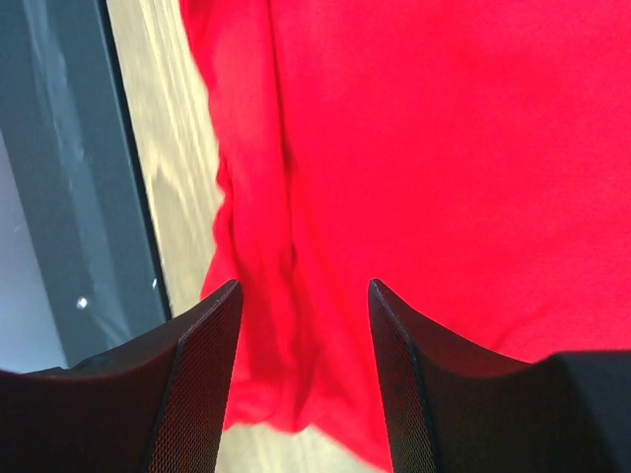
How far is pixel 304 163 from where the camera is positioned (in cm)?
21.7

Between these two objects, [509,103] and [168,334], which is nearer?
[168,334]

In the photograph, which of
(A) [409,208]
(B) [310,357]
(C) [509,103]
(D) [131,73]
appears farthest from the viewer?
(D) [131,73]

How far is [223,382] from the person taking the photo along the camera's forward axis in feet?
0.400

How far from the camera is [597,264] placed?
0.586ft

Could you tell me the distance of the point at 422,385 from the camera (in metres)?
0.073

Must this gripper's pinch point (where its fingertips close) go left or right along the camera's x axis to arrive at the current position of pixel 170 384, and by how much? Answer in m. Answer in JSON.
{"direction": "left", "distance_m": 0.025}

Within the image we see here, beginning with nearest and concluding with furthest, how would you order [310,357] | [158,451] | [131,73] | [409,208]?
[158,451], [409,208], [310,357], [131,73]

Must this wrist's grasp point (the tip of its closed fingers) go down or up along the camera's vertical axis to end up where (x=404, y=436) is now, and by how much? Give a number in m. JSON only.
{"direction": "down", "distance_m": 0.027}

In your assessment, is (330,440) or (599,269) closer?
(599,269)

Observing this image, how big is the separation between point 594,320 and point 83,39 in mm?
351

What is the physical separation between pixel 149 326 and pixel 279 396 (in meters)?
0.139

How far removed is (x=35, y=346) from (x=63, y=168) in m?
0.179

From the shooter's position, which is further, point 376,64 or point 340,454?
point 340,454

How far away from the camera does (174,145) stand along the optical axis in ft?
0.831

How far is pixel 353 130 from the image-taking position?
8.08 inches

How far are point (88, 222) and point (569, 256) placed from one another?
31.8 cm

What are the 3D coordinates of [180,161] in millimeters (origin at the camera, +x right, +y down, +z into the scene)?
(-90, -51, 254)

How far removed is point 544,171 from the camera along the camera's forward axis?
0.585 ft

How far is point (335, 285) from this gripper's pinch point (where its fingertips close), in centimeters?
7.9

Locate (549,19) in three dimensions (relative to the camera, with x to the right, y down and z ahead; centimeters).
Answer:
(10.0, -9.5, 16.5)

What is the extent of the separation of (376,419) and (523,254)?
12.5 cm

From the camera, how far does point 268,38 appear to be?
20.6cm

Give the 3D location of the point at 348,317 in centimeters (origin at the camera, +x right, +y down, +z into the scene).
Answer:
(1.8, 4.7, 22.8)

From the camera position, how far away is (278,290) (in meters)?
0.217

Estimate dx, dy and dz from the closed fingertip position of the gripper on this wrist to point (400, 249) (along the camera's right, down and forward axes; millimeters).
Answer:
(51, -14, 61)

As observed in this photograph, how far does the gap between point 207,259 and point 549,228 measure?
0.203 metres
